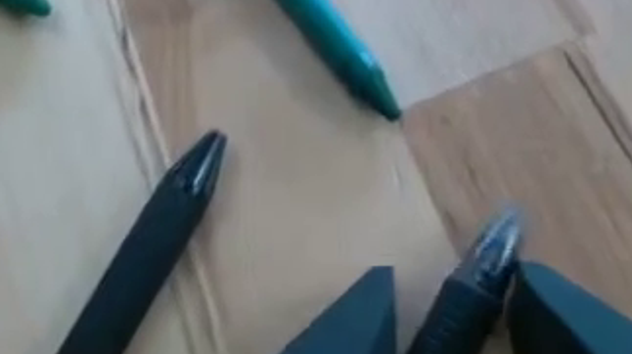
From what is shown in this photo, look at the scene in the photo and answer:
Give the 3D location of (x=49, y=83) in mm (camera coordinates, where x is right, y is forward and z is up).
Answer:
(-46, 116, 16)

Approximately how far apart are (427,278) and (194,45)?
0.186ft

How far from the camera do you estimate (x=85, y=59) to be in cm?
11.6

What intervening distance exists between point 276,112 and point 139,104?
24 mm

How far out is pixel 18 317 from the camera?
106mm

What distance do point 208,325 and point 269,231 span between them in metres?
0.017

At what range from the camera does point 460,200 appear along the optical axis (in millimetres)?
98

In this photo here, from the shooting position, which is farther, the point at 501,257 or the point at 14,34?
the point at 14,34

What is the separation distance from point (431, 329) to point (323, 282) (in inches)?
0.71

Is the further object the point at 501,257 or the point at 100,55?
the point at 100,55

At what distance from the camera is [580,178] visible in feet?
0.314

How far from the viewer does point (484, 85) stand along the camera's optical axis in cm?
10.2

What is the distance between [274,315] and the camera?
99mm

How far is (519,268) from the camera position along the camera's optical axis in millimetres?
93

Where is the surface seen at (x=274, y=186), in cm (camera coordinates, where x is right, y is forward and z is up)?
(-0.6, 10.4, -0.2)

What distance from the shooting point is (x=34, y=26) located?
120 mm

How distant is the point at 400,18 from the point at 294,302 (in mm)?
50

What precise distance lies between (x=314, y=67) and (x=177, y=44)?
0.025 m

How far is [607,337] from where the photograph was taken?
7.1 centimetres

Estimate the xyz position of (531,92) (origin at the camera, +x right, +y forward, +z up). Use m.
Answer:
(0.035, 0.100, 0.014)
